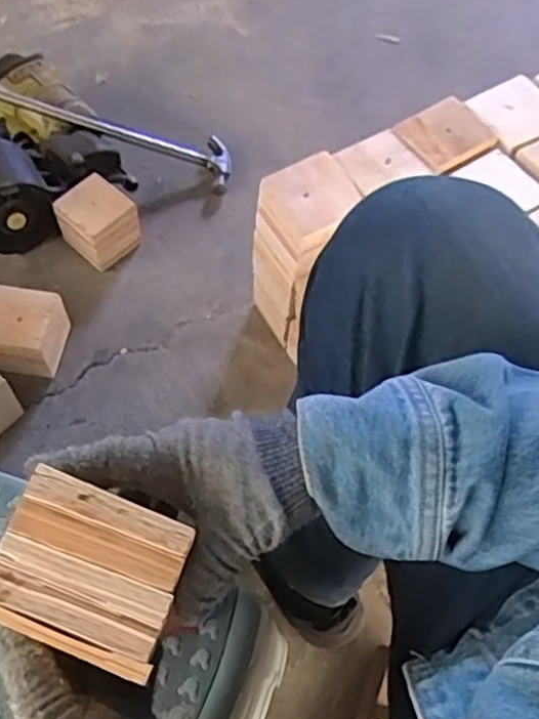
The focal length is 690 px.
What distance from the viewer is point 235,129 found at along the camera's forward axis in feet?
4.002

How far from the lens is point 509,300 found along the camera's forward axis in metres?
0.455

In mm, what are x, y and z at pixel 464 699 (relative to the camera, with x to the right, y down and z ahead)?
(94, 163, 316)

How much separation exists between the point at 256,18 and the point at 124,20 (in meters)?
0.243

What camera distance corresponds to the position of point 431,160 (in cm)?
87.4

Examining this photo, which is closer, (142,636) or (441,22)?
(142,636)

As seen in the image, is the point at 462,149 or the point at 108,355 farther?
the point at 108,355

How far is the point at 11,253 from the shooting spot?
1.053 meters

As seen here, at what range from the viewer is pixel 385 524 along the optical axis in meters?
0.374

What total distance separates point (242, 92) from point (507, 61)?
0.473 m

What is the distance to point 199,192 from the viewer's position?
3.763 ft

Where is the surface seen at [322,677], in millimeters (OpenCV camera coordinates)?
(63, 376, 770)

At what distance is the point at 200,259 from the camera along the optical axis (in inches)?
43.04

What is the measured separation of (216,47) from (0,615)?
122.2 centimetres

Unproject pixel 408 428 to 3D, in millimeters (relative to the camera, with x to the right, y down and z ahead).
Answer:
(72, 37, 362)

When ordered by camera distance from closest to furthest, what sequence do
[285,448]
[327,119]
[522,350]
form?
[285,448], [522,350], [327,119]

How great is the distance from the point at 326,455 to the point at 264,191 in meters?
0.542

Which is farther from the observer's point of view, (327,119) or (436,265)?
(327,119)

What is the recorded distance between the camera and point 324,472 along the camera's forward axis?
359 millimetres

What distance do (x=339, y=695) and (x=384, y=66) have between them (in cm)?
105.3

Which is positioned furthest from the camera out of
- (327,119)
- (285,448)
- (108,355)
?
(327,119)

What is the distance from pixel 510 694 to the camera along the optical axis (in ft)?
0.829

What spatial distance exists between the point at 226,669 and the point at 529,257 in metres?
0.362
